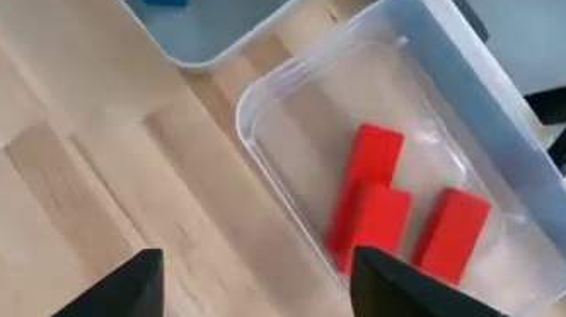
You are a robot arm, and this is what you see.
To extend this photo's scene beyond the gripper, continuing away from the red block at [461, 215], should I add canvas on the left or right edge? Answer: left
Suppose the red block at [461, 215] gets bumped leftward in the photo. Does that move it toward the centre? Answer: yes
